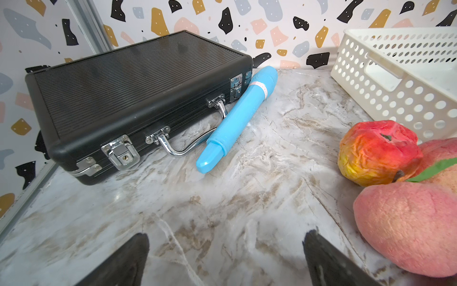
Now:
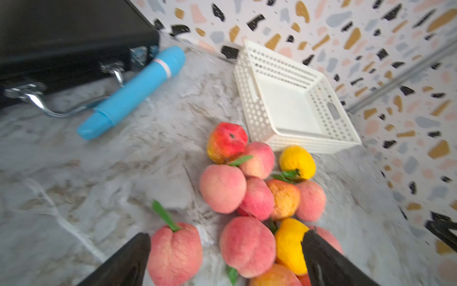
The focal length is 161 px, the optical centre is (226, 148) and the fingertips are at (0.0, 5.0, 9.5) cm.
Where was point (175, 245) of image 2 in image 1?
out of view
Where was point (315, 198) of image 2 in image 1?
out of view
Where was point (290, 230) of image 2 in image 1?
out of view
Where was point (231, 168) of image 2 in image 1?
[426, 185]
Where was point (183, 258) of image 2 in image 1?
out of view
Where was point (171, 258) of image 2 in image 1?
out of view
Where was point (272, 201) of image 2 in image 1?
out of view
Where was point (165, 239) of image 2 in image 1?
out of view
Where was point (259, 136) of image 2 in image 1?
[423, 134]
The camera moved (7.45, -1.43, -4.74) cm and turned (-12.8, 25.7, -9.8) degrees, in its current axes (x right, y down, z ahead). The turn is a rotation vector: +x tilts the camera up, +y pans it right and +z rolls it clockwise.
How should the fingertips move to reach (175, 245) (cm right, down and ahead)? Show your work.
Same point in image 1: out of view, so can't triangulate
Depth ≈ 17.5 cm
Right of the camera ≈ -5.5 cm
Down from the camera ≈ 9.8 cm
From the fingertips = (right, down, depth) - fingertips = (-5.5, 9.8, 17.5) - (0.0, 5.0, 9.5) = (-5.5, 4.8, 8.0) cm
Is that point where the fingertips would close? no
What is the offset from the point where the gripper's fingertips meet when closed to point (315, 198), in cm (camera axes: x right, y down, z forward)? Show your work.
Same point in image 1: out of view, so can't triangulate
Depth ≈ 29.1 cm
Right of the camera ≈ 16.2 cm
Down from the camera ≈ 8.3 cm
From the fingertips = (right, down, depth) - fingertips = (16.2, 8.3, 29.1) - (0.0, 5.0, 9.5) = (16.2, 3.3, 19.6) cm
Is that point where the fingertips would close? no
